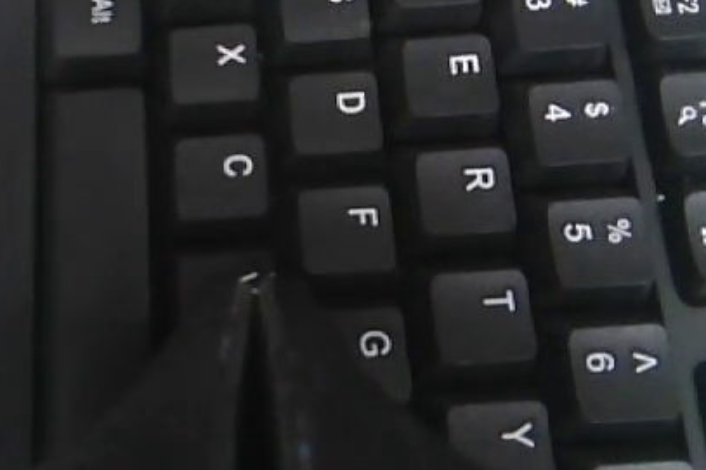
(1) The keyboard located at [347, 103] sideways from the fingers: how far, in meters?
Solution: 0.016 m to the right
